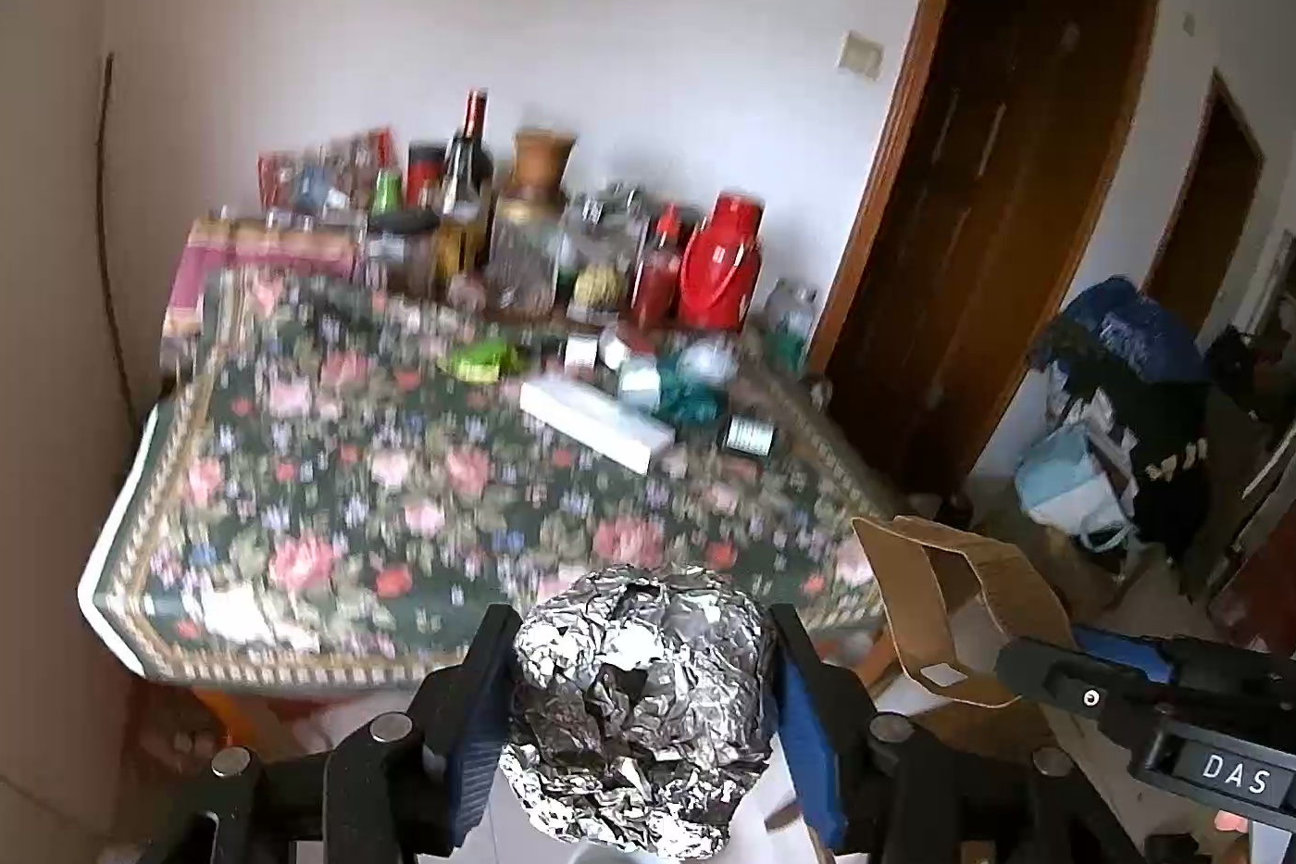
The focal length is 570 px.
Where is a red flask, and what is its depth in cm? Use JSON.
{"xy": [721, 264], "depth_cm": 70.5}
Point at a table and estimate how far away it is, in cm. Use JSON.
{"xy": [180, 620], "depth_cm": 31.7}
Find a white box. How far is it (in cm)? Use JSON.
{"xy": [596, 421], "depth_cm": 54.1}
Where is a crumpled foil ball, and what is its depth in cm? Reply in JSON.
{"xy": [638, 713], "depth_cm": 9.2}
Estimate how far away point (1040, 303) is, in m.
1.362
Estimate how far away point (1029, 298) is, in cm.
139.6
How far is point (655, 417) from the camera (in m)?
0.562
